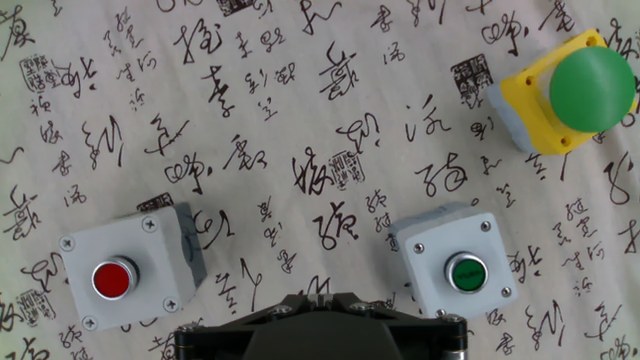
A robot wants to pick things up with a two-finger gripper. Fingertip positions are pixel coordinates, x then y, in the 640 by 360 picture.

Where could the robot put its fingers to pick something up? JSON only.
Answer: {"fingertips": [[136, 205], [141, 326]]}

